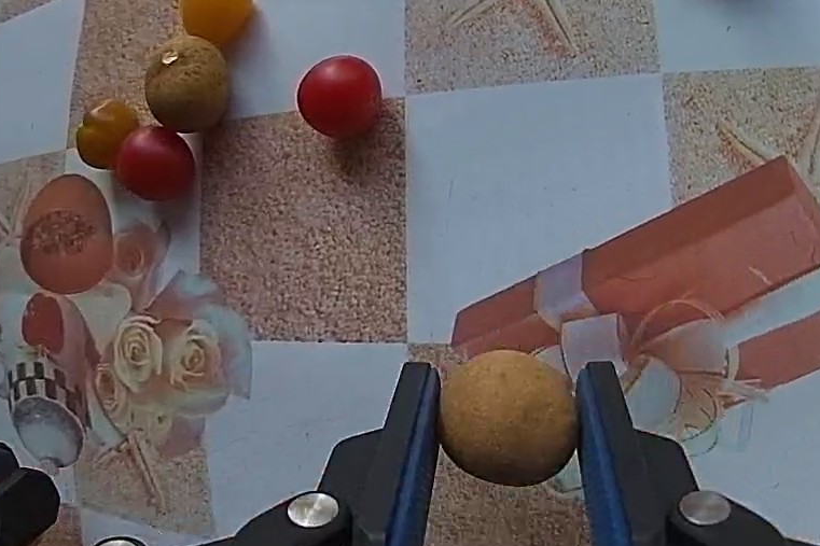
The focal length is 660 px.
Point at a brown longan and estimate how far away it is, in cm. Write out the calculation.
Location: (508, 418)
Edges: (508, 349), (508, 486)
Size in pixels = 486 - 349 = 137 px
Real size: about 2.4 cm
Depth = focal length * real size / size in pixels = 660 * 2.4 / 137 = 11.6 cm
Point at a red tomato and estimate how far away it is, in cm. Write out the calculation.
Location: (338, 95)
Edges: (296, 98), (384, 98)
Size in pixels = 384 - 296 = 88 px
Real size: about 2.2 cm
Depth = focal length * real size / size in pixels = 660 * 2.2 / 88 = 16.5 cm
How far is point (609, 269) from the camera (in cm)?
15.4
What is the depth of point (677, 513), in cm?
7.2
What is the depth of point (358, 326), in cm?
16.5
